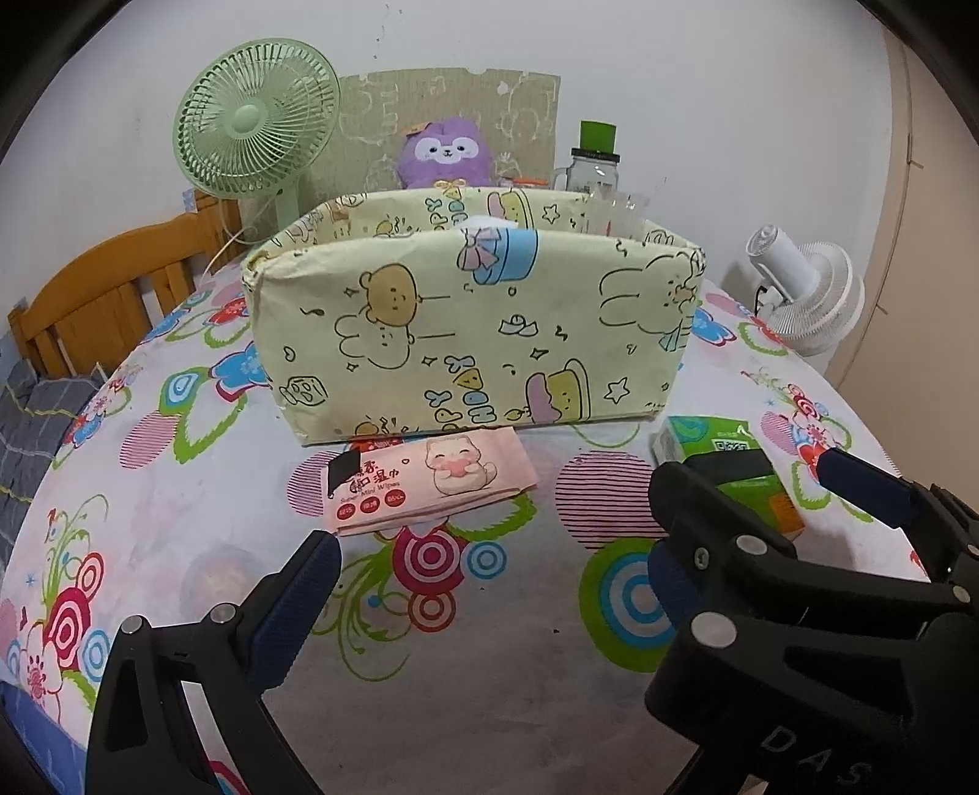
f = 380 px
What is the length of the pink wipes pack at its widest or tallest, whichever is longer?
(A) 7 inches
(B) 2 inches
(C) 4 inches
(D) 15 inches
(C)
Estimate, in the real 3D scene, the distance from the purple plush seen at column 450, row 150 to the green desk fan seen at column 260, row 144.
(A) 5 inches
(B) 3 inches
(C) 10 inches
(C)
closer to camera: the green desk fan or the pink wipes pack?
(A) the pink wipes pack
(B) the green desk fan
(A)
